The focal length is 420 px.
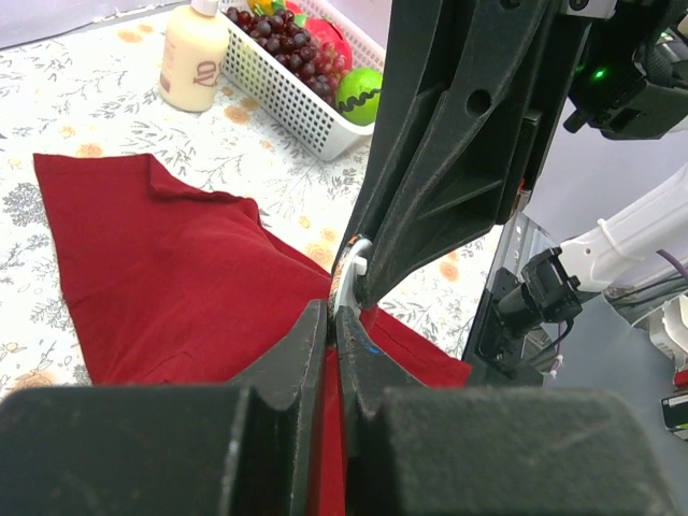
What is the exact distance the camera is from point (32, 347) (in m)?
0.36

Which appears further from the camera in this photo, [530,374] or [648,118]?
[530,374]

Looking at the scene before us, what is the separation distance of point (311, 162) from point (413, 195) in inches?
20.80

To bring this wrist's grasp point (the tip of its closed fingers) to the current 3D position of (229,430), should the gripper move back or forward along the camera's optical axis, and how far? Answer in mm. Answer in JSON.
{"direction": "back", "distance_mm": 113}

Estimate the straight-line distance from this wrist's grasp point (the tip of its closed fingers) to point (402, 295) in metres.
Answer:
0.45

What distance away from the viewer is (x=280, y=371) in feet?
0.28

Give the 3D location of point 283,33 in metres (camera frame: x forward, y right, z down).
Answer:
(0.621, -0.078, -0.338)

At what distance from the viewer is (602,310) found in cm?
78.9

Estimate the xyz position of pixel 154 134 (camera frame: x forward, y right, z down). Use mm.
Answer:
(549, -238, -166)

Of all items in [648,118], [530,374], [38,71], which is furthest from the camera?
[530,374]

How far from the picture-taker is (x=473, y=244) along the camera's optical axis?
724 millimetres

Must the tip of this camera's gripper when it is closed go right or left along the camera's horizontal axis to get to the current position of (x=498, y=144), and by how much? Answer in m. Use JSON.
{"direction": "right", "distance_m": 0.066}

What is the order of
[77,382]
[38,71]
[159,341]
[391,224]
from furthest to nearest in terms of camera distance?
[38,71] → [159,341] → [77,382] → [391,224]

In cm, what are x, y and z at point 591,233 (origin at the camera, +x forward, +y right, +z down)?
(51.0, 31.3, -3.4)

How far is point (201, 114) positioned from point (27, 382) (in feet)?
1.36

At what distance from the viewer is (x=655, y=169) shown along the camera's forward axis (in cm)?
70.6

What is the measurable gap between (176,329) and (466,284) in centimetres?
43.4

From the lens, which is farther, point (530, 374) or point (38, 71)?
point (530, 374)

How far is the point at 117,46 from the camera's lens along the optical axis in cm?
61.1

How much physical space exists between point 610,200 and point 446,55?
2.531 feet

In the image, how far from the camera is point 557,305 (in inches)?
21.36

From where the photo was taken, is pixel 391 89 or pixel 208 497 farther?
pixel 391 89

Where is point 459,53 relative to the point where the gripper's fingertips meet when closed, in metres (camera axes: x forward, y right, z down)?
(0.003, 0.047, -0.094)

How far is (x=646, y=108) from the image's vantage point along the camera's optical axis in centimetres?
22.9

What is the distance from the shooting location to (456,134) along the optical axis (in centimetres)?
14.3

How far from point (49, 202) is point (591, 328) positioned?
2.737ft

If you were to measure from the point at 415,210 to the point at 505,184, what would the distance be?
2.14 inches
